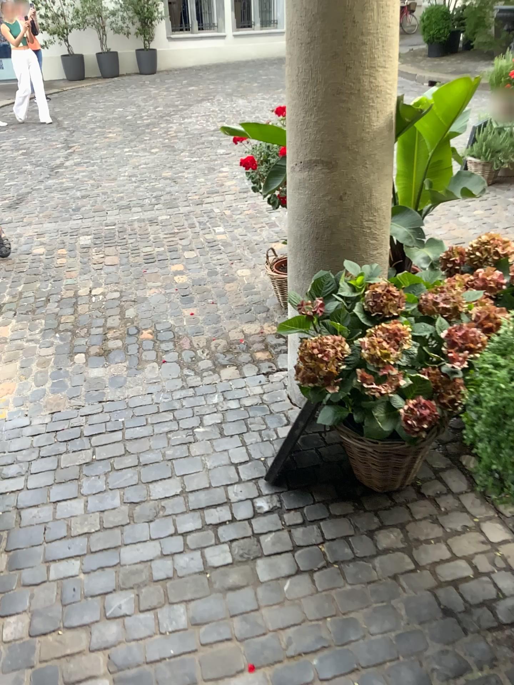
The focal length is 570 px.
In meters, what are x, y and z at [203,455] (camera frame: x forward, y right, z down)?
(2.21, -0.20, 0.47)

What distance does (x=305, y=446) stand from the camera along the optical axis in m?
2.18

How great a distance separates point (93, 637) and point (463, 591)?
1.04 meters

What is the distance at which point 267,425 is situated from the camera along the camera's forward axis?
237 centimetres

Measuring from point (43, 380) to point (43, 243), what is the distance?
2079mm

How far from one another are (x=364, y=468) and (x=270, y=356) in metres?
1.05

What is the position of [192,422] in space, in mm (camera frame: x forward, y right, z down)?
(2404, -267, 371)

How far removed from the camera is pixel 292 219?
2.09 meters

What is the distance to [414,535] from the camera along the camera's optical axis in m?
1.81

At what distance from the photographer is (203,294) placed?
3523mm

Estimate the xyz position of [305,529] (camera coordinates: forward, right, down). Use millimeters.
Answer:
(1854, 161, 635)

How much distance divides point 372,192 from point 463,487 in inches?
42.0

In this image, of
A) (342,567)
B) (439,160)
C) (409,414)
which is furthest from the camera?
(439,160)

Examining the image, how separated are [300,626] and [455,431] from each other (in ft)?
2.71

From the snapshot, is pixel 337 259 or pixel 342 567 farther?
pixel 337 259

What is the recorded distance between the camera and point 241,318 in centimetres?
323

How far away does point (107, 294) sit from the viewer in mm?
3617

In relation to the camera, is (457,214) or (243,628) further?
(457,214)

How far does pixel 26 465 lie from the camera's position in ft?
7.27

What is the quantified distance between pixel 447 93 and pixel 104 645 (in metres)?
2.03

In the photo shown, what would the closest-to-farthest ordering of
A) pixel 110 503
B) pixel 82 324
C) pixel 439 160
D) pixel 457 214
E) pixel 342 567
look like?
pixel 342 567, pixel 110 503, pixel 439 160, pixel 82 324, pixel 457 214

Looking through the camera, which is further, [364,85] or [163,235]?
[163,235]

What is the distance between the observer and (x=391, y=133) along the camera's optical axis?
195 centimetres
